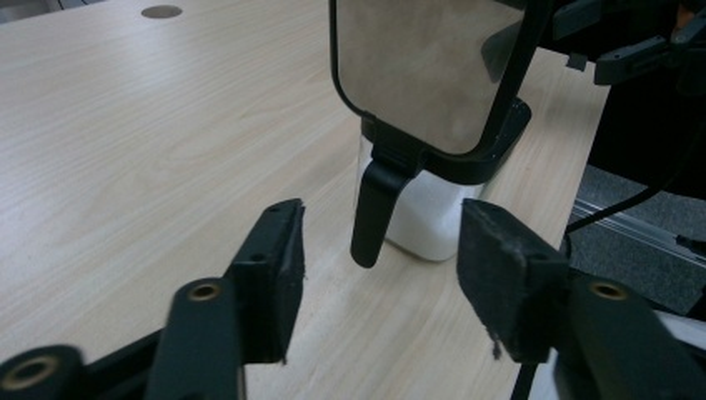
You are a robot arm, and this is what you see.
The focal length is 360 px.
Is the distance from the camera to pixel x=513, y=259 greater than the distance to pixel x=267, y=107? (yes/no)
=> No
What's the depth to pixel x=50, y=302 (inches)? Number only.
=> 7.2
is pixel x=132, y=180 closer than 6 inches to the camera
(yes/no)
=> No
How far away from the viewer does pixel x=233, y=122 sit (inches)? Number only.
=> 11.8
